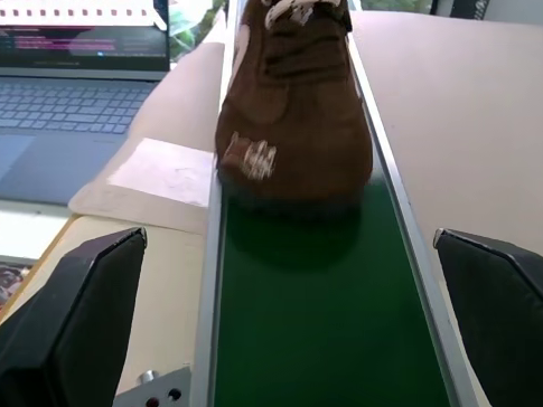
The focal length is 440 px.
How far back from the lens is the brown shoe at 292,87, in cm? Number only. 19.4
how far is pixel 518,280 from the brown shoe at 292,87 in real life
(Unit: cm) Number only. 13.8
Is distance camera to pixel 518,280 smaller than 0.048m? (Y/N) N
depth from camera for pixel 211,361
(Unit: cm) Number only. 14.2
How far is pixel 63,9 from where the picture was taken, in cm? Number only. 50.2
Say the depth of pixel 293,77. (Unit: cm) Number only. 19.5
